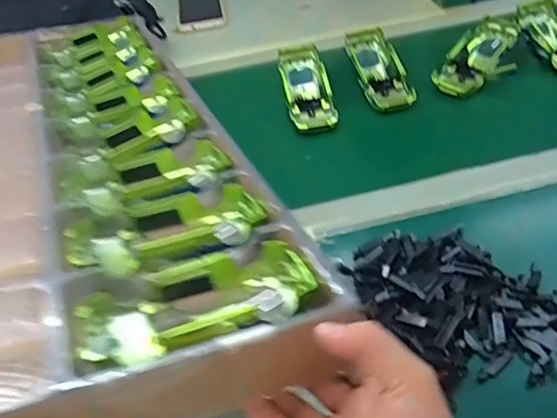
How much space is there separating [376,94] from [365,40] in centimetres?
9.4

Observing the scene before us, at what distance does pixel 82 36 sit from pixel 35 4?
0.420 feet

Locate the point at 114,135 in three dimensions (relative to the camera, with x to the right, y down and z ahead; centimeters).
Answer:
(-15.9, -7.1, 50.4)

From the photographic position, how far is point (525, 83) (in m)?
0.667

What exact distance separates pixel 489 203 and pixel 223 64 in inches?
14.48

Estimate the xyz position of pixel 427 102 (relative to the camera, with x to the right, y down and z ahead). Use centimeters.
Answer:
(21.0, -15.0, 73.2)

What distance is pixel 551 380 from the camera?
14.35 inches

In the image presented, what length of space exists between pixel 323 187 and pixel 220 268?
58.6cm

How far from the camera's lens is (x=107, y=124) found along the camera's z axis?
1.736 feet

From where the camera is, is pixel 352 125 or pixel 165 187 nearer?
pixel 165 187

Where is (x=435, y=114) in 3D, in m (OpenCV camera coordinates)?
(0.225, -0.136, 0.744)

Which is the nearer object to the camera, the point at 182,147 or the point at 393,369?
the point at 393,369

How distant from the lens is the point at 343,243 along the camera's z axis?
0.476 m

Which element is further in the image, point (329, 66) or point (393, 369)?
point (329, 66)

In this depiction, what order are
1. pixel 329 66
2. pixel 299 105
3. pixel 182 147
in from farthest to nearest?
1. pixel 329 66
2. pixel 299 105
3. pixel 182 147

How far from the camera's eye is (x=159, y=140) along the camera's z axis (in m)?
0.471

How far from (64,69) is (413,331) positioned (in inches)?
20.95

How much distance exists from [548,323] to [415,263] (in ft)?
0.354

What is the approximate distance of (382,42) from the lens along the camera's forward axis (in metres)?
0.672

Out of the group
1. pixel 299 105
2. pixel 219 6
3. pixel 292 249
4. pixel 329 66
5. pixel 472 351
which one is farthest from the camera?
pixel 219 6

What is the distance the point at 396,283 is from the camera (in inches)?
16.64

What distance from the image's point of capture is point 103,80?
2.037 feet

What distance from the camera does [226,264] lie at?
0.329m
